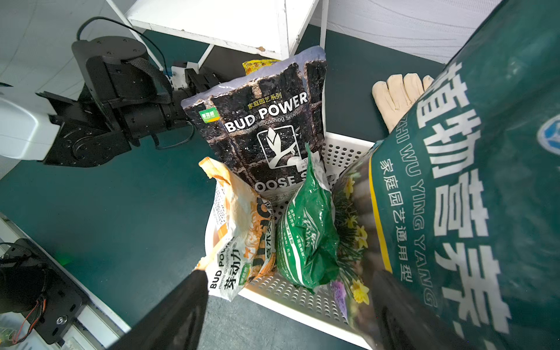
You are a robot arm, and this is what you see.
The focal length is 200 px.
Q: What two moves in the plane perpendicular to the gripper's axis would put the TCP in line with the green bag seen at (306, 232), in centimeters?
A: In the end effector's frame, pointing the fingers straight at the green bag seen at (306, 232) calls for a shift of 1.9 centimeters to the right and 4.2 centimeters down.
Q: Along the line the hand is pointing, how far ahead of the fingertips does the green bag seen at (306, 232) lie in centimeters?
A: 7.8 centimeters along the approach axis.
